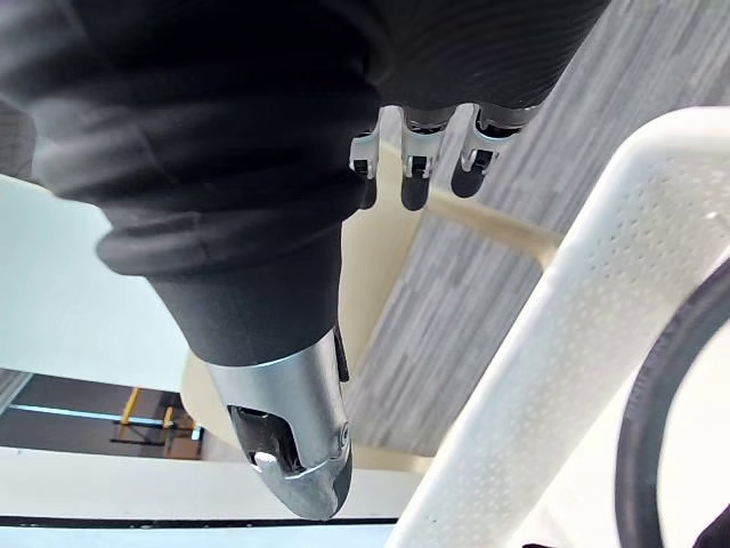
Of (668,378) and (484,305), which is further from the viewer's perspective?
(484,305)

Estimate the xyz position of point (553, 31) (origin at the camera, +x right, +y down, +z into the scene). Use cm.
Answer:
(3.7, -4.8, 6.5)

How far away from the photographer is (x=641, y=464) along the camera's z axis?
21.9cm

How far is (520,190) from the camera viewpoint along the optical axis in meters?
1.017

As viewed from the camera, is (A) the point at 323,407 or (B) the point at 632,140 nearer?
(A) the point at 323,407

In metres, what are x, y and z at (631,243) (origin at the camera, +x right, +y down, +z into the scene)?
(0.173, -0.027, 0.218)

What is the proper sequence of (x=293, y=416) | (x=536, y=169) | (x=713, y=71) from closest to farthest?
(x=293, y=416), (x=713, y=71), (x=536, y=169)

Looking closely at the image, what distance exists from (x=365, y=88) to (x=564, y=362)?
0.263 meters

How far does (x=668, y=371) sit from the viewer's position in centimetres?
21.7

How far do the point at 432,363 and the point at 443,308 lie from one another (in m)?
0.186

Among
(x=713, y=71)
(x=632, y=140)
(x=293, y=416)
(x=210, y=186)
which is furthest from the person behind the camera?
(x=713, y=71)

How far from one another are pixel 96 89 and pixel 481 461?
0.314 metres

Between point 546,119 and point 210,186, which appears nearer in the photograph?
point 210,186

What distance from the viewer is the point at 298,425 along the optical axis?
0.066m

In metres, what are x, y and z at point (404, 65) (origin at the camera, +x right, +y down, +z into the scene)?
(0.010, -0.044, 0.069)

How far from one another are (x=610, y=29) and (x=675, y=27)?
181 millimetres

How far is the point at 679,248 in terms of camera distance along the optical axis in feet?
0.732

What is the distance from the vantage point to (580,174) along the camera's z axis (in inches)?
33.63

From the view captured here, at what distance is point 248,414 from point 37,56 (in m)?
0.057

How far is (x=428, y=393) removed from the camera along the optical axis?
3.660 ft

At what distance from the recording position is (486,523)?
0.982ft

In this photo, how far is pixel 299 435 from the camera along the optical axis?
0.067 metres

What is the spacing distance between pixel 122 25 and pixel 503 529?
40.0 cm
